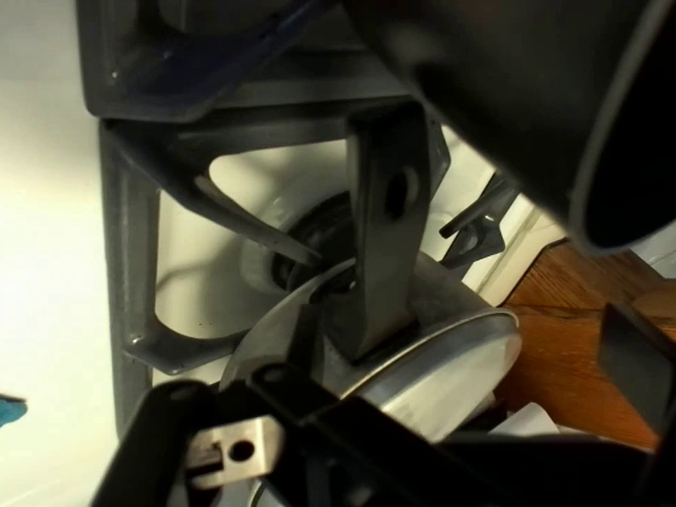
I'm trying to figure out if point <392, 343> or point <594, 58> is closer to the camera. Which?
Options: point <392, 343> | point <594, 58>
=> point <594, 58>
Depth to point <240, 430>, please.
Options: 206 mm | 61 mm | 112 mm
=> 112 mm
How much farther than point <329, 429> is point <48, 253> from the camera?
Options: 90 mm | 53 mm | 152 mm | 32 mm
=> 90 mm
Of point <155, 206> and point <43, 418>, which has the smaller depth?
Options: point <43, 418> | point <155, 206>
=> point <155, 206>
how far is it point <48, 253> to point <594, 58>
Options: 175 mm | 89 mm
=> 175 mm
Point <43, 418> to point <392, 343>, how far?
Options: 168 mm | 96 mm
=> 168 mm
